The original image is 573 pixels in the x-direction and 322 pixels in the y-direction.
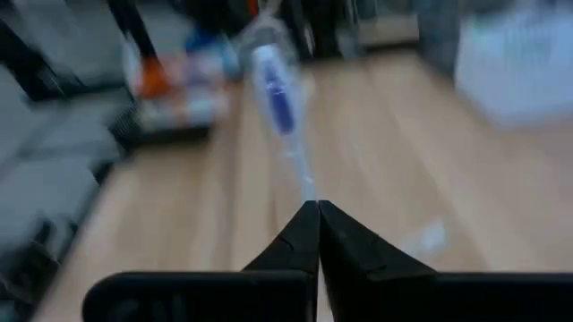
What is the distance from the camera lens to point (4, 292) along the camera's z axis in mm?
251

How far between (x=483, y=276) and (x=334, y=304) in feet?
0.181

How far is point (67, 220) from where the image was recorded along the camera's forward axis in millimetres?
348

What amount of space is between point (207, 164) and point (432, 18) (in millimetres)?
482

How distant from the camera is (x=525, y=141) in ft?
1.185

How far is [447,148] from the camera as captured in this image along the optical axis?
367 mm

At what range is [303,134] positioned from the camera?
42.4cm

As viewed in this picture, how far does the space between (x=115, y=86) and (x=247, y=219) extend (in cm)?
47.8

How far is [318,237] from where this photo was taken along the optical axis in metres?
0.074

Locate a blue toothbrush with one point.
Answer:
(278,99)

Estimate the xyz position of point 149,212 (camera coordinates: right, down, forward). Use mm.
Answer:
(-167, 61, 345)

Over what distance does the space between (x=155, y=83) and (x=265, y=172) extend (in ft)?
0.871

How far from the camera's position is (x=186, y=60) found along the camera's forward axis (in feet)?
1.738

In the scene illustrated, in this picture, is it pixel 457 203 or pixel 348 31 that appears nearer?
pixel 457 203

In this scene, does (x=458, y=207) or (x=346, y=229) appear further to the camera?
(x=458, y=207)

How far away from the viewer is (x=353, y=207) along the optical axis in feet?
1.035

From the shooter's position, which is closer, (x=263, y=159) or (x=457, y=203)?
(x=457, y=203)

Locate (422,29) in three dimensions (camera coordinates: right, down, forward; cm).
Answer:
(25.3, -25.1, 54.0)
